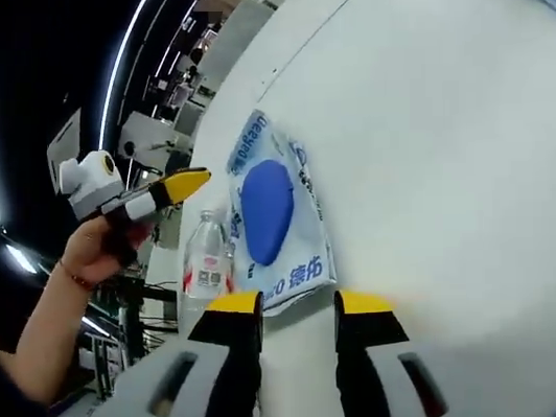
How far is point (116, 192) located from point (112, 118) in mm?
5898

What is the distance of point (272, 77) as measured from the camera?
31.9 cm

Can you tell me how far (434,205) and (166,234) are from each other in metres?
5.324

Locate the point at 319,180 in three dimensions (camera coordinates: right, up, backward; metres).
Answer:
(0.032, 0.022, -0.166)

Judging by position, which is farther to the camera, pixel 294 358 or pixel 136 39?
pixel 136 39

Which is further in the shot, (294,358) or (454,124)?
(294,358)

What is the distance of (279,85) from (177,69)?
18.974ft

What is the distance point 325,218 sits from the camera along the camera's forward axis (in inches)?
5.94

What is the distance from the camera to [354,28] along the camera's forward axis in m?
0.171

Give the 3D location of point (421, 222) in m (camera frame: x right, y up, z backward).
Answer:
(0.071, -0.008, -0.093)

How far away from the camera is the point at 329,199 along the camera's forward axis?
15.2 centimetres

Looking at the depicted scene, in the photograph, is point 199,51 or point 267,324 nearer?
point 267,324

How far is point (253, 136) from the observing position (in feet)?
0.812

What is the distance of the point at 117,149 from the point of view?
4.265 metres

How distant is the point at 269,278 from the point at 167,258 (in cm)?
203.4

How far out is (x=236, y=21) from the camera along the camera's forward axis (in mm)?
723

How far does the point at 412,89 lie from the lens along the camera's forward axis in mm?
108
